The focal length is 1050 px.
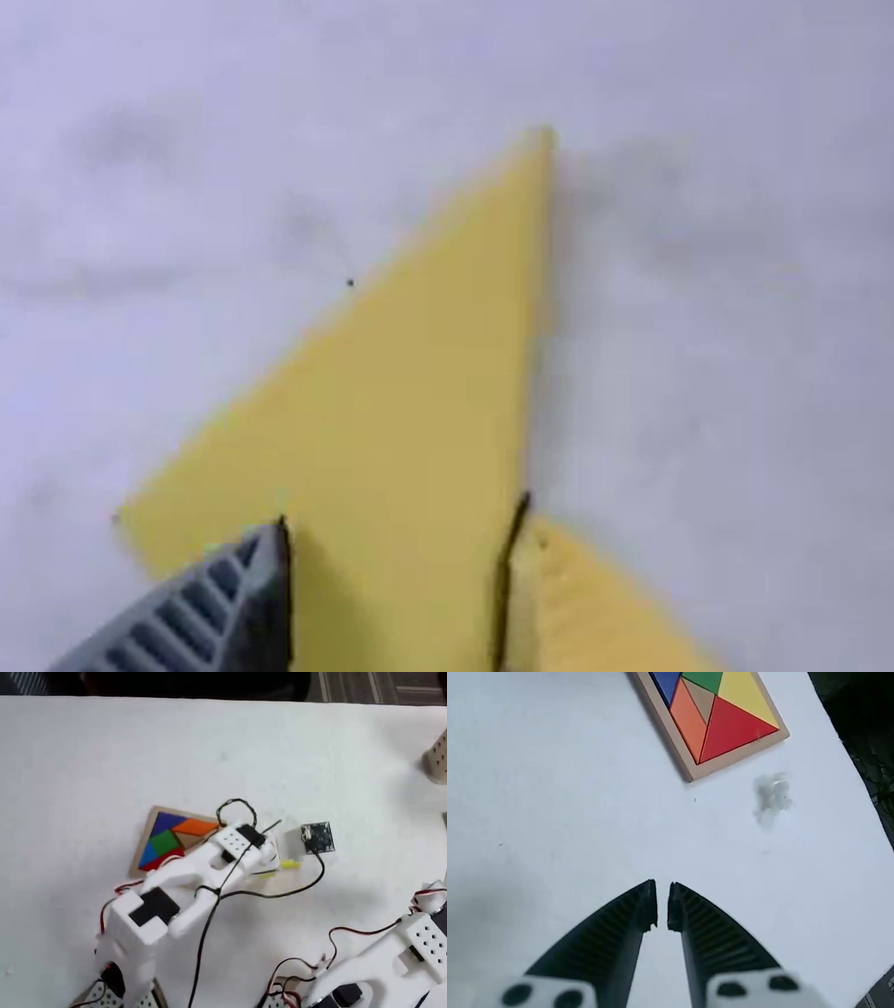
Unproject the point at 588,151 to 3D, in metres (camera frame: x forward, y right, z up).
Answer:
(0.129, 0.017, 0.022)

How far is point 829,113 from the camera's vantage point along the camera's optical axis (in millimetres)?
125

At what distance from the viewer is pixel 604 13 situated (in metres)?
0.127

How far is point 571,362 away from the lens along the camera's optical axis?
132 mm

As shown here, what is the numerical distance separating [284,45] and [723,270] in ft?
0.198

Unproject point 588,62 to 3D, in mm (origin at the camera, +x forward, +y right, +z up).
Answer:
(128, 16, 32)

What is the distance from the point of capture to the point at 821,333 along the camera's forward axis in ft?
0.418

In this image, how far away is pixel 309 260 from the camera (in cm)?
13.6

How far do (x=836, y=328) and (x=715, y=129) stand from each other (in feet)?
0.088

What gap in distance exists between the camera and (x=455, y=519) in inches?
5.01

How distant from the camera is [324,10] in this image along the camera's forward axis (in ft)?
0.432

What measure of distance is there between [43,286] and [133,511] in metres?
0.033

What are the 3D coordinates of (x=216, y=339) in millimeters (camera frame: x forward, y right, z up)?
(139, -31, -1)

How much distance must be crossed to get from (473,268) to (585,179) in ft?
0.056

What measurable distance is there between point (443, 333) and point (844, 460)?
0.049m

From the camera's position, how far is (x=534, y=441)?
13.4 centimetres

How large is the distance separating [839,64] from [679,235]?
0.025 metres

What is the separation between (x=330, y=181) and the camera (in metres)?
0.134
